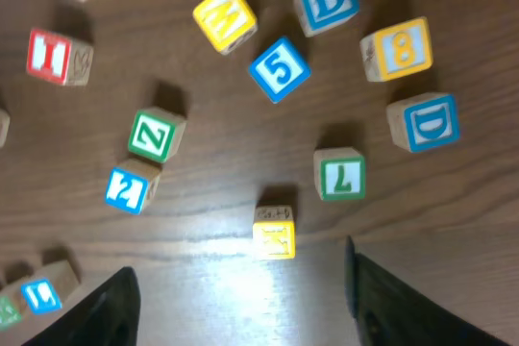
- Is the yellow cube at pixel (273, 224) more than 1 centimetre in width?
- Yes
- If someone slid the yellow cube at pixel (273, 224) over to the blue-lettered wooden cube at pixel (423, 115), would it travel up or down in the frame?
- Up
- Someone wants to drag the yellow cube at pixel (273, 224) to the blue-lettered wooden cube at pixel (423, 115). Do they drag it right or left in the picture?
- Right
